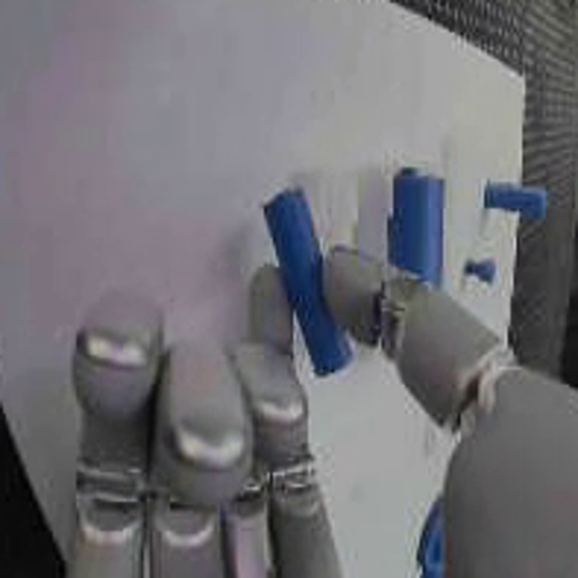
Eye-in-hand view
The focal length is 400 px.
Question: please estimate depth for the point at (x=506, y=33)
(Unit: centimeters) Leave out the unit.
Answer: 27.5

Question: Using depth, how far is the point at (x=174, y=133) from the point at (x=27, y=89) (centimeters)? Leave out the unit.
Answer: 4.4

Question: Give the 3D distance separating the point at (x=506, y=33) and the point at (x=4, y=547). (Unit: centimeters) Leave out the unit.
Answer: 39.5

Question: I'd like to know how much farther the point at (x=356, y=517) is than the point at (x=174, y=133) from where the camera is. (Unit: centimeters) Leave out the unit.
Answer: 8.9

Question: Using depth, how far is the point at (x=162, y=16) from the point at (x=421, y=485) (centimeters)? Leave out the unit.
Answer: 27.2

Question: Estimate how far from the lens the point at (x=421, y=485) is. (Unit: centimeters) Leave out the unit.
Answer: 26.0

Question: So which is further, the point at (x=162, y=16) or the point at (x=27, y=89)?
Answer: point at (x=162, y=16)

